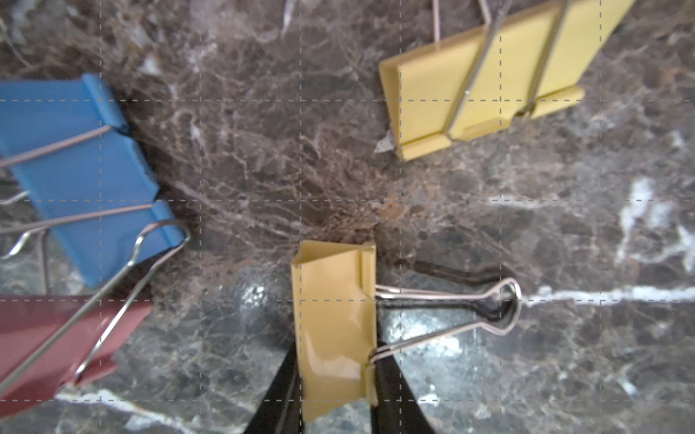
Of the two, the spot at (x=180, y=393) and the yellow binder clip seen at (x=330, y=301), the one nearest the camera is the yellow binder clip seen at (x=330, y=301).
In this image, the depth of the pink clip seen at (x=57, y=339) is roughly 6.2 centimetres.
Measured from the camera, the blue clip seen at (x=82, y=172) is 6.8 centimetres away.
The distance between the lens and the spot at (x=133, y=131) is 7.9 centimetres.
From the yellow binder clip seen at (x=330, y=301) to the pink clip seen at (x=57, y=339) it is 7.0 centimetres.
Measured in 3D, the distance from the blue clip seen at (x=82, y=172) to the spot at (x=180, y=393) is 9.1 centimetres.
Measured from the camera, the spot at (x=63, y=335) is 6.3 centimetres away.
